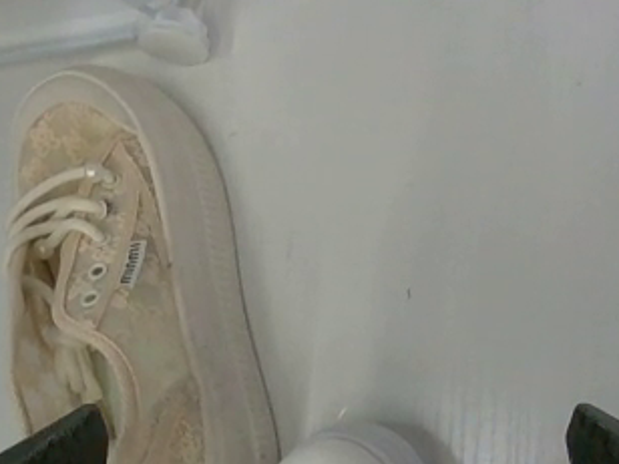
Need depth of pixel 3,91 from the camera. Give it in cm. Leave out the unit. 50.8
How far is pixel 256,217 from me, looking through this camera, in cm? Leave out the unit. 37.6
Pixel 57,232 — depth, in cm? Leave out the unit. 35.8
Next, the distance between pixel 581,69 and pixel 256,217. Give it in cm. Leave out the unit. 15.8
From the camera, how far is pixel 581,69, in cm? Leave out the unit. 31.1
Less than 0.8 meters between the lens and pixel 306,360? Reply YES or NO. YES.
